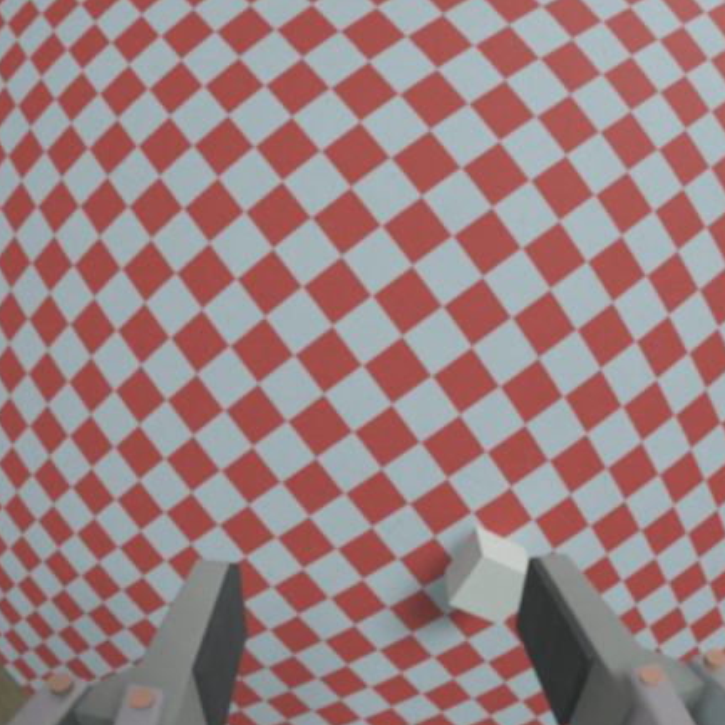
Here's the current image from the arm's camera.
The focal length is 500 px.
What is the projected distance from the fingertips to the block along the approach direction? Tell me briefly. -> Roughly 6.7 cm.
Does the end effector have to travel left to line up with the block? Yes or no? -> no
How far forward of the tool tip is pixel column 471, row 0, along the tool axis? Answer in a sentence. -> Pixel column 471, row 0 is 10.4 cm ahead.
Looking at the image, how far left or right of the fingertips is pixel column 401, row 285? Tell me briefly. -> Close to 1.3 cm right.
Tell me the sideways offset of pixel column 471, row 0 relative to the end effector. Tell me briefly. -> 4.5 cm right, more or less.
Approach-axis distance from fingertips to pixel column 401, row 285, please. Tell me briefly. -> Roughly 10.3 cm.
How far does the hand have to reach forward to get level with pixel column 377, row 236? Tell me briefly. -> 10.5 cm forward.
